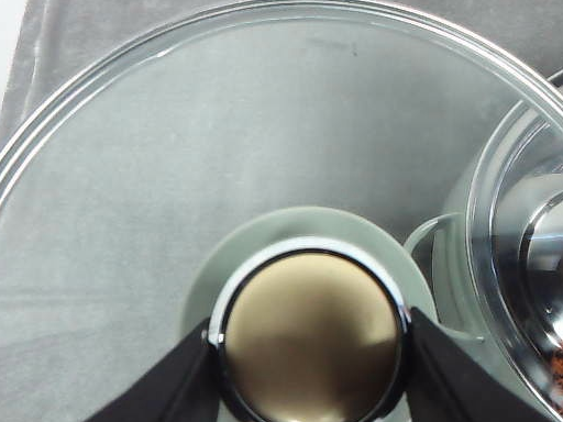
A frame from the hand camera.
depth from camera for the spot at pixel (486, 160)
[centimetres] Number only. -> 28.1
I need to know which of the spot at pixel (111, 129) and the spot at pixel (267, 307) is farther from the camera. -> spot at pixel (111, 129)
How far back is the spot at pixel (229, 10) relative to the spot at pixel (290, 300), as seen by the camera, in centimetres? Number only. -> 6.7
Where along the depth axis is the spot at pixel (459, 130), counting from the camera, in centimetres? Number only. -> 43.6
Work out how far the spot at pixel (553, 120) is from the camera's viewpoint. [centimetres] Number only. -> 17.5
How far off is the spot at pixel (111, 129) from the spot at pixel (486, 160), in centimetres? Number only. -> 36.4
